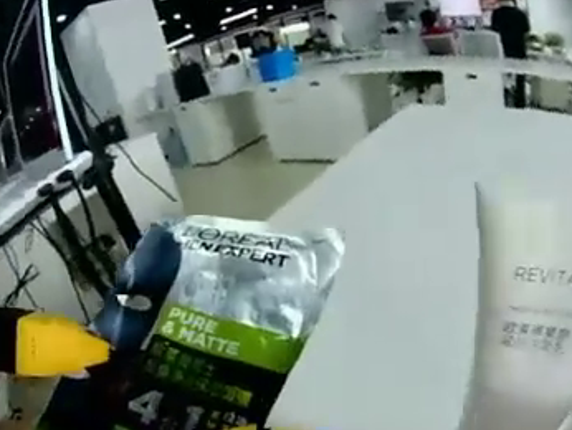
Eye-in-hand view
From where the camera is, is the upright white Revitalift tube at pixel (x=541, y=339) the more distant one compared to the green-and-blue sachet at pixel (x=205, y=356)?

no

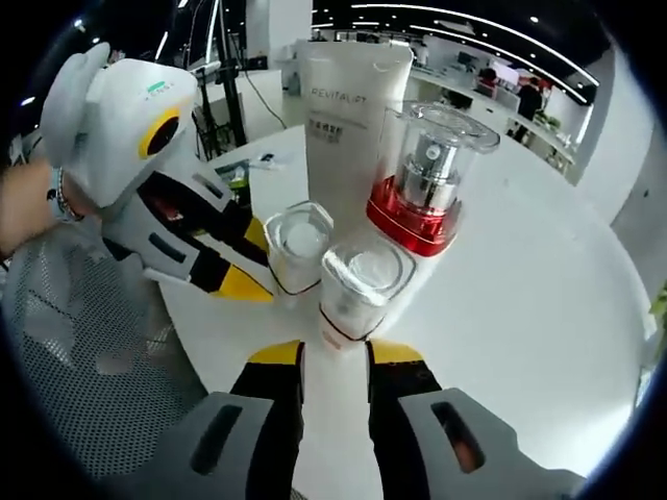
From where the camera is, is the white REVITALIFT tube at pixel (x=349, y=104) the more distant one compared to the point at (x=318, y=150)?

no

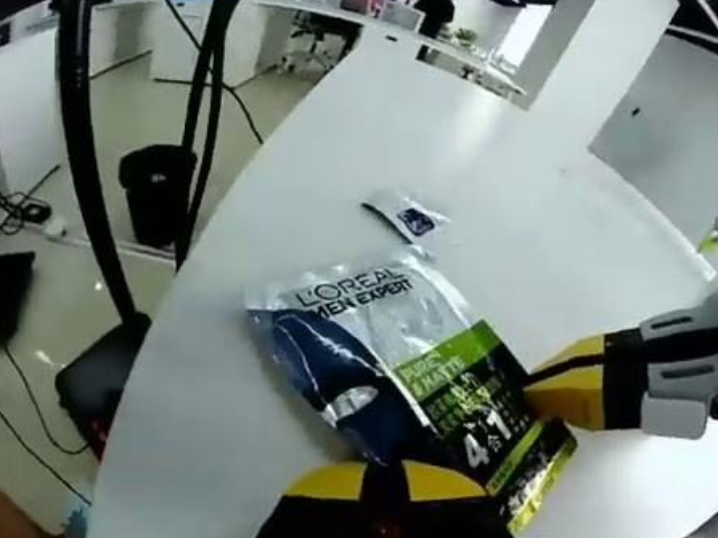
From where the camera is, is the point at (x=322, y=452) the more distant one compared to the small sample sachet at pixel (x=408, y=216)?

no

